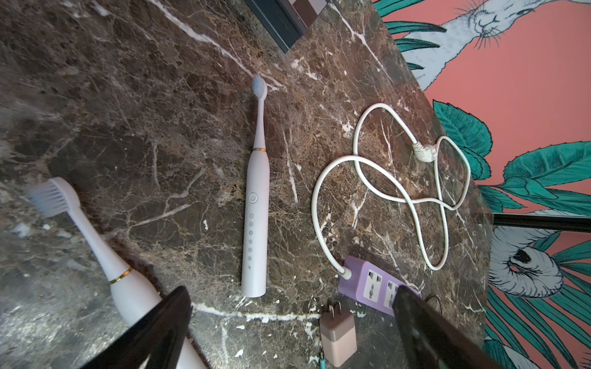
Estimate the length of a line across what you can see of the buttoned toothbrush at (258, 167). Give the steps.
Actual size ≈ 20.7 cm
Edge pixels: (253, 297), (263, 79)
Apparent size = sqrt((263 - 253)^2 + (297 - 79)^2) = 218 px
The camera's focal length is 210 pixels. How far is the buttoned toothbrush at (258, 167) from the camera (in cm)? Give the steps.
Depth = focal length * actual size / apparent size = 210 * 20.7 / 218 = 19.9 cm
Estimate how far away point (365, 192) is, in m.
0.335
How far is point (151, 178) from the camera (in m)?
0.177
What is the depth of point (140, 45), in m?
0.179
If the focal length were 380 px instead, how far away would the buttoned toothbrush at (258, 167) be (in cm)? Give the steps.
Depth = focal length * actual size / apparent size = 380 * 20.7 / 218 = 36.1 cm
